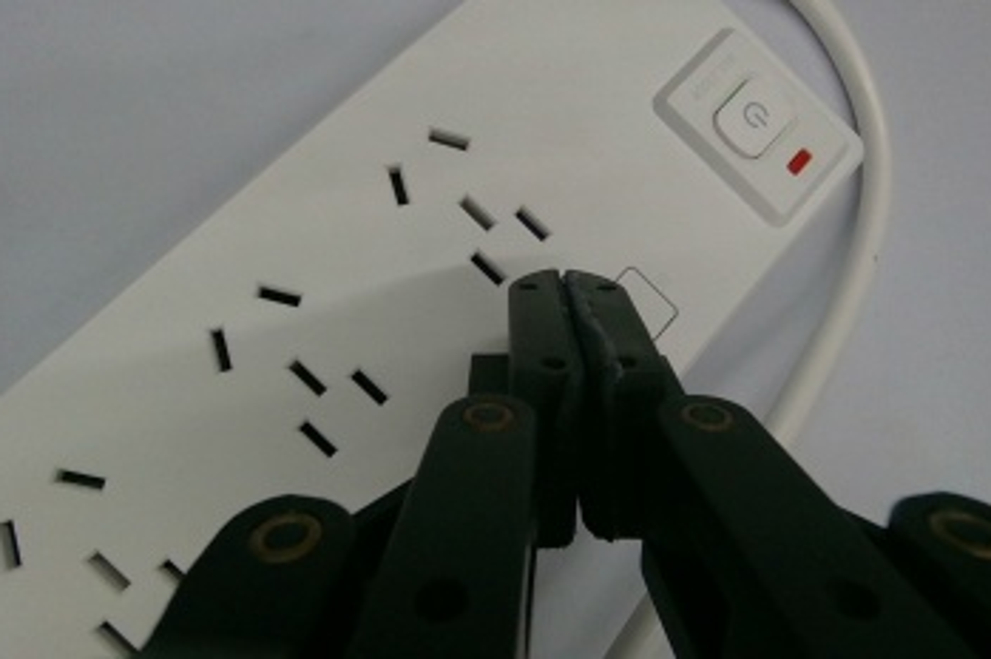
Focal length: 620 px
Input: How much distance separates the camera from the power strip, in centimeters? A rough figure will do. Leave out the unit.
Output: 13
